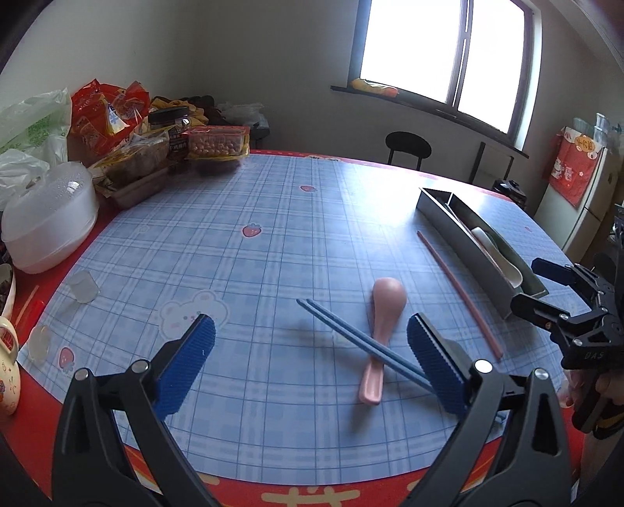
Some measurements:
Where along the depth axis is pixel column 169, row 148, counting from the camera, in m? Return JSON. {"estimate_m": 0.327}
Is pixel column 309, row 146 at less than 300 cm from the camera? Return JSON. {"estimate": true}
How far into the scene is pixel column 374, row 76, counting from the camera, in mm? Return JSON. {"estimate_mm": 1091}
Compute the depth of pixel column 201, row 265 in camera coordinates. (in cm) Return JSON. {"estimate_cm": 24.1}
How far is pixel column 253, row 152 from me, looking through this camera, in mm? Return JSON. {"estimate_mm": 560}
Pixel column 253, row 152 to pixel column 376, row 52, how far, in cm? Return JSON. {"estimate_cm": 111.0}
